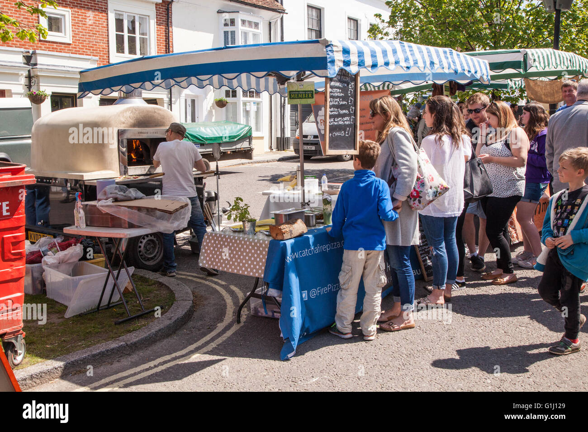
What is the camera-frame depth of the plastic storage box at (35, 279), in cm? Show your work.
Edge pixels: (34, 264), (34, 294)
Physical size parallel to the image plane ≈ 34.6 cm
Size in the image = 294 - 264 = 30 px
Focal length ≈ 520 px
Depth = focal length × physical size / size in the image = 520 × 34.6 / 30 = 599.7 cm
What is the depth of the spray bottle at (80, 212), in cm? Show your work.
Edge pixels: (78, 192), (80, 228)
Physical size parallel to the image plane ≈ 34.7 cm
Size in the image = √((80 - 78)² + (228 - 192)²) = 36 px
Depth = focal length × physical size / size in the image = 520 × 34.7 / 36 = 501.2 cm
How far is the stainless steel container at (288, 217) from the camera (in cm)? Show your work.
Edge pixels: (272, 213), (305, 210)
Physical size parallel to the image plane ≈ 30.9 cm
Size in the image = √((305 - 272)² + (213 - 210)²) = 33 px
Depth = focal length × physical size / size in the image = 520 × 30.9 / 33 = 486.9 cm
